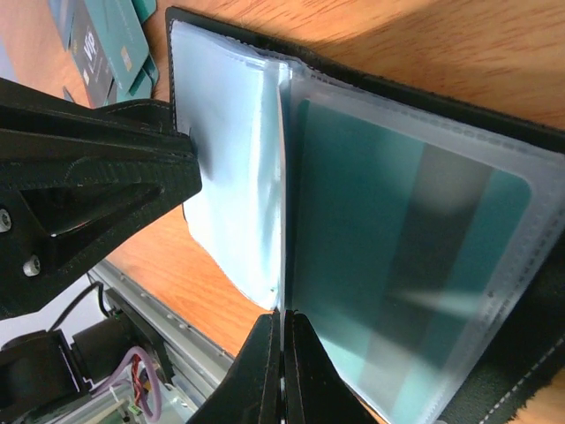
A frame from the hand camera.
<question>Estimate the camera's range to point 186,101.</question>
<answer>135 mm</answer>
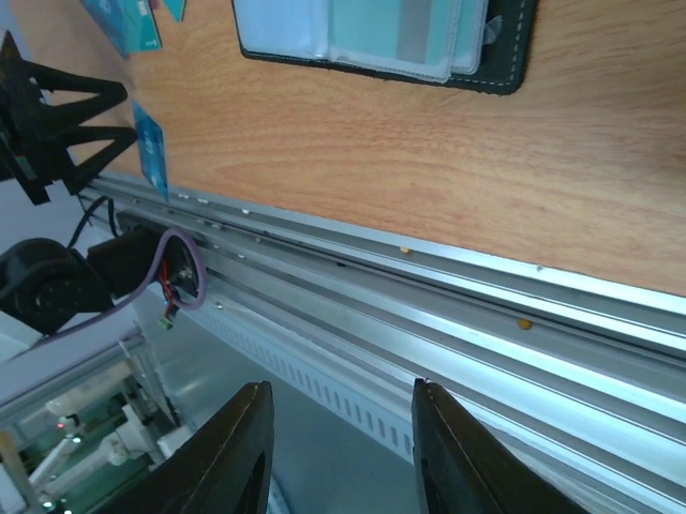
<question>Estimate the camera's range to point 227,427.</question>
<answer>70 mm</answer>
